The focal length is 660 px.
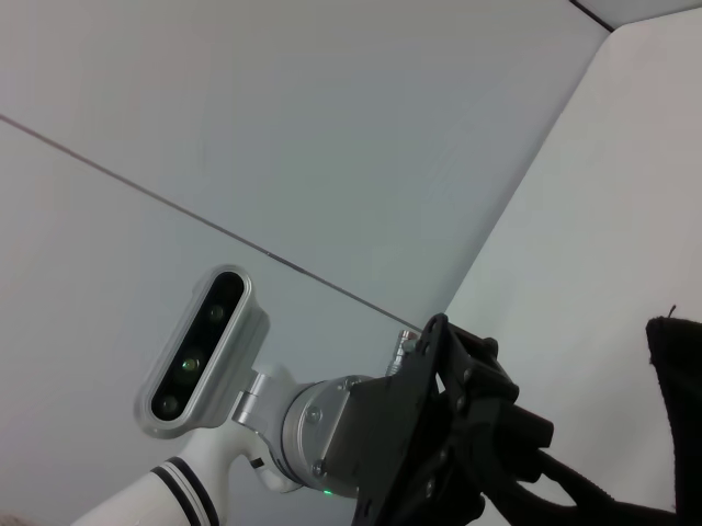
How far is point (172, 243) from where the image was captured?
0.727 metres

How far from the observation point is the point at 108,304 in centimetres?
72.6

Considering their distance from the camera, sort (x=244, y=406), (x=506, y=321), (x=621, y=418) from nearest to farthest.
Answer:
(x=244, y=406), (x=621, y=418), (x=506, y=321)

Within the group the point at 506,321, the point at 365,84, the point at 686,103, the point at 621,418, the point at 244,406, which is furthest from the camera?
the point at 365,84

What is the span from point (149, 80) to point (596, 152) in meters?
0.456

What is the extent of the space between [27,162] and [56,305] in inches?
5.95

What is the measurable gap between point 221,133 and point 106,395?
31.8cm

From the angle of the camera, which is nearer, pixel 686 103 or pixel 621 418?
pixel 621 418

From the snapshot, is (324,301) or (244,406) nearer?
(244,406)

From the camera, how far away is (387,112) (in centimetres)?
75.2

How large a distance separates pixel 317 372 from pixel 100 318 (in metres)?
0.253

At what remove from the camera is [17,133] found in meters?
0.667

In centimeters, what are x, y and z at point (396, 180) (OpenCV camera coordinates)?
(4.4, -9.9, 77.3)

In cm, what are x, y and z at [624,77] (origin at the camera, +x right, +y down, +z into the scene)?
(27.2, -19.2, 68.7)

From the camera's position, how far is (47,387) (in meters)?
0.730

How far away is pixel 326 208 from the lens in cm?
76.0

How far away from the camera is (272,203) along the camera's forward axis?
74.4cm

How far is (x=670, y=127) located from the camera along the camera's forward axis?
22.69 inches

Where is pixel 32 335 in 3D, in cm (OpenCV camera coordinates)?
(-34.7, 7.6, 71.4)

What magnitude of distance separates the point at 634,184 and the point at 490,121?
9.52 inches

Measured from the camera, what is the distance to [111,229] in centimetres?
70.9

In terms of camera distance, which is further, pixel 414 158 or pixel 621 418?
pixel 414 158

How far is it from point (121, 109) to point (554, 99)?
1.607 ft
